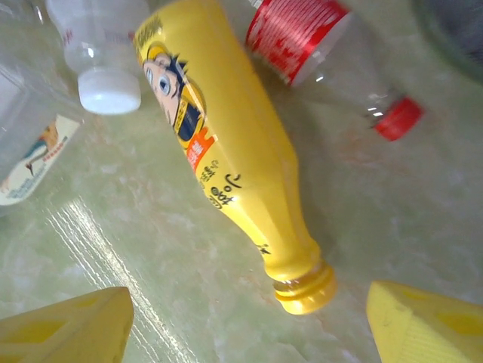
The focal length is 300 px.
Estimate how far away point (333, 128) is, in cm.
23.7
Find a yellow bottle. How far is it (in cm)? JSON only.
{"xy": [210, 94], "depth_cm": 16.7}
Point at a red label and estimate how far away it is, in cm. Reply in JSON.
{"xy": [287, 29], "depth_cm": 18.3}
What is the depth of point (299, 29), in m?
0.181
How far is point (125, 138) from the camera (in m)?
0.239
